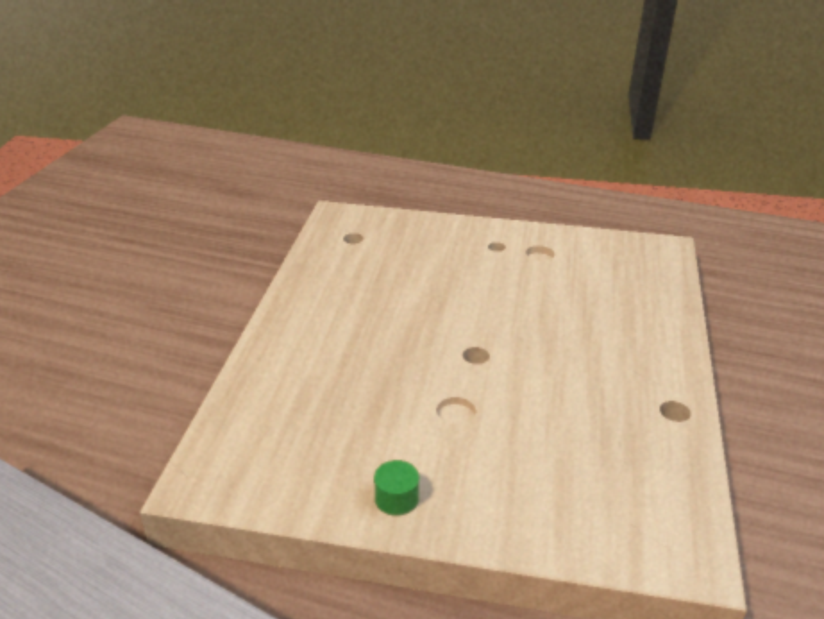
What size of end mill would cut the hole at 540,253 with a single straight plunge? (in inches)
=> 0.5
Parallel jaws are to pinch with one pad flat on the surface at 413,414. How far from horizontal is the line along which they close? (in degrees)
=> 90
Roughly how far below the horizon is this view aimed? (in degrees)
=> 36
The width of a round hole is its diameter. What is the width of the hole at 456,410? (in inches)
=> 0.5
